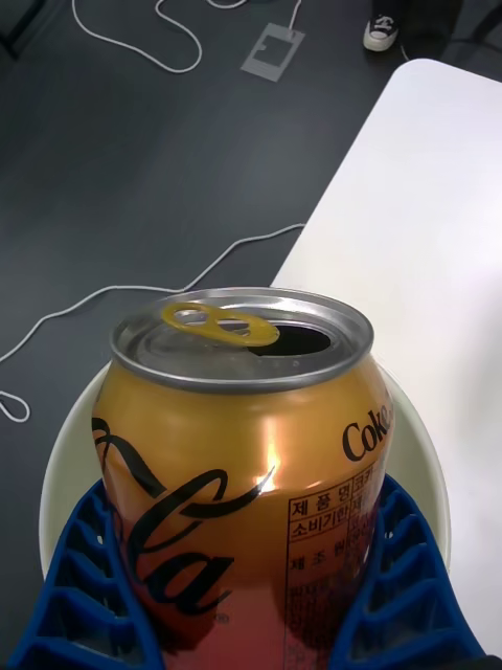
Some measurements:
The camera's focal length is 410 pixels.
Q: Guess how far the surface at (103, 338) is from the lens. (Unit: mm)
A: Somewhere near 1294 mm.
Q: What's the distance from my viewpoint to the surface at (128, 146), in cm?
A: About 150.4 cm from the camera.
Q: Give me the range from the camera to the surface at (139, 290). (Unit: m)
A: Somewhere near 1.329 m.
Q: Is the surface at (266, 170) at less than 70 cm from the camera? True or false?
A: False
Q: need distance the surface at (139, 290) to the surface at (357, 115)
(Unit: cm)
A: ~99.7 cm
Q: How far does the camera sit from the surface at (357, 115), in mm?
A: It's 1473 mm away.
